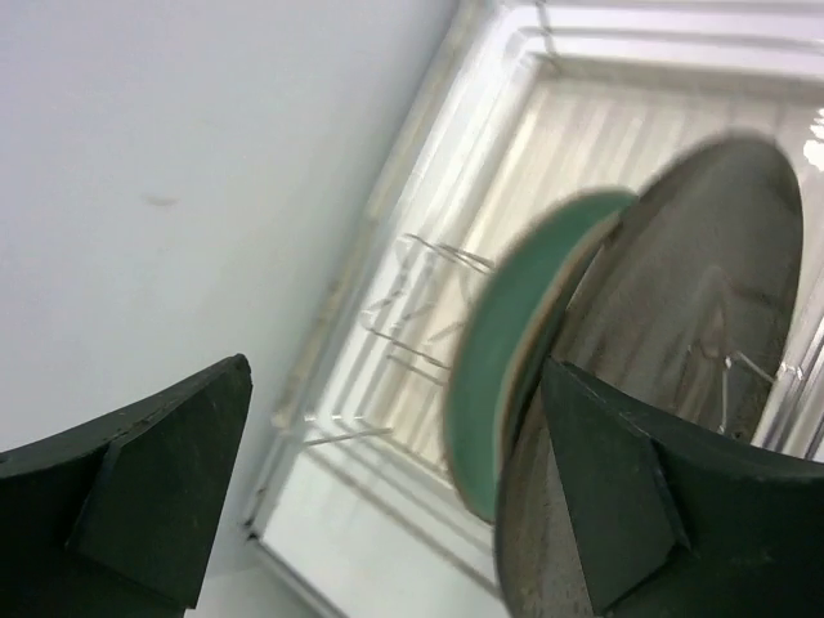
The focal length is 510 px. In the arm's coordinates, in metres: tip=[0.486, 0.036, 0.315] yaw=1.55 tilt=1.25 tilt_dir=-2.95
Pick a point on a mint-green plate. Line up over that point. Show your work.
Mint-green plate: pixel (507, 335)
Spot straight below the gripper: (503, 402)
Gap right in the image ≈ 0.003 m
Gap up in the image ≈ 0.030 m
Image right, in the arm's axes = (cos(yaw), sin(yaw)) = (cos(1.55), sin(1.55)) = (0.021, 1.000)
Image up, in the arm's axes = (-sin(yaw), cos(yaw)) = (-1.000, 0.021)
Move = gap right * image right + gap up * image up = 0.003 * (0.021, 1.000) + 0.030 * (-1.000, 0.021) = (-0.030, 0.004) m
Target = tip + move = (0.486, 0.036) + (-0.030, 0.004) = (0.456, 0.040) m
Distance to move = sqrt((-0.030)^2 + 0.004^2) = 0.030 m
Lined up to begin with (within 0.02 m)? 0.030 >= 0.02, so no
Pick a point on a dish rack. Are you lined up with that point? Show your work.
Dish rack: pixel (550, 99)
Spot straight below the gripper: (503, 402)
Gap right in the image ≈ -0.015 m, after correcting for the viewing angle (in raw pixels, the point is right of the landing spot)
Gap up in the image ≈ 0.309 m
Image right, in the arm's axes = (cos(yaw), sin(yaw)) = (cos(1.55), sin(1.55)) = (0.021, 1.000)
Image up, in the arm's axes = (-sin(yaw), cos(yaw)) = (-1.000, 0.021)
Move = gap right * image right + gap up * image up = -0.015 * (0.021, 1.000) + 0.309 * (-1.000, 0.021) = (-0.309, -0.009) m
Target = tip + move = (0.486, 0.036) + (-0.309, -0.009) = (0.177, 0.027) m
Distance to move = sqrt((-0.309)^2 + (-0.009)^2) = 0.309 m
Lined up (within 0.02 m)? 0.309 >= 0.02, so no
